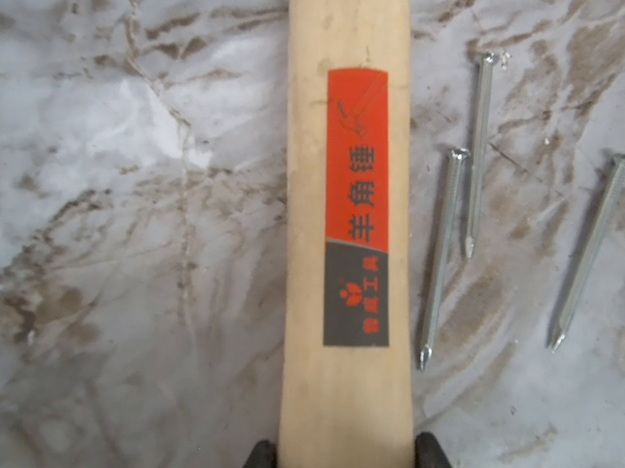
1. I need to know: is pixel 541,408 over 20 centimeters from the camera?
no
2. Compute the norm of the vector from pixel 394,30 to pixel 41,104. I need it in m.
0.097 meters
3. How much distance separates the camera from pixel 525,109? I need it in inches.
It's 4.6 inches away.
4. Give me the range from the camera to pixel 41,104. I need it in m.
That's 0.109 meters.
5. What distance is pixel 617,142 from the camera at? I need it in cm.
It's about 11.5 centimeters away.
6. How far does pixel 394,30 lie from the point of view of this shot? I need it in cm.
Around 9.9 centimeters.
